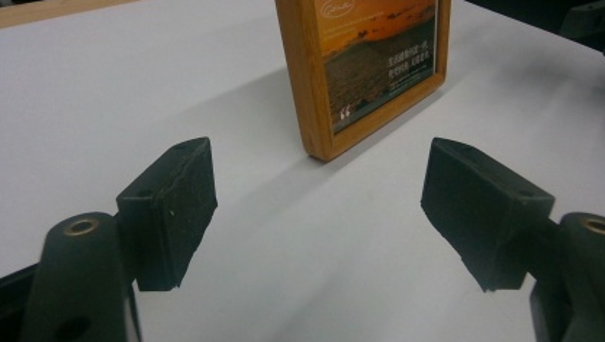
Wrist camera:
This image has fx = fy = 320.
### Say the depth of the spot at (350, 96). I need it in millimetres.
215 mm or so.

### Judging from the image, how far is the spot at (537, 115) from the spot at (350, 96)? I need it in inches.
The distance is about 8.4 in.

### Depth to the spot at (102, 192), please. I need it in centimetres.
Depth: 18.5 cm.

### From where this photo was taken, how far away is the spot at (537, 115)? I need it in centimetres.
Approximately 30.4 cm.

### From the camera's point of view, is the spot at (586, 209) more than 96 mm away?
Yes

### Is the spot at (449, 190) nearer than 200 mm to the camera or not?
Yes

